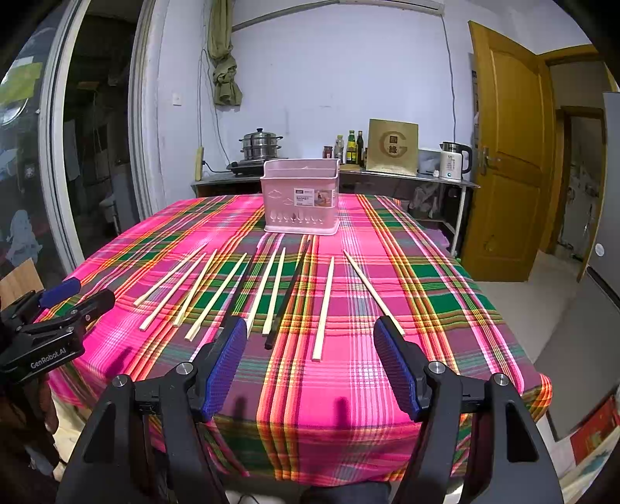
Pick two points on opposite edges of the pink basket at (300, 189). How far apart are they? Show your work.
Actual size ≈ 14.2 cm
Edges: (263, 197), (338, 197)
Size in the image = 338 - 263 = 75 px
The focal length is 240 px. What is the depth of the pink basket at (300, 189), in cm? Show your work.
Depth = focal length · actual size / size in the image = 240 · 14.2 / 75 = 45.4 cm
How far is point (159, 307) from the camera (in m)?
0.253
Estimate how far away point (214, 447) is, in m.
0.159
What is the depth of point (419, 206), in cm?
155.7
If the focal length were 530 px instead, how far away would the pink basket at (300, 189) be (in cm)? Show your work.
Depth = focal length · actual size / size in the image = 530 · 14.2 / 75 = 100.3 cm
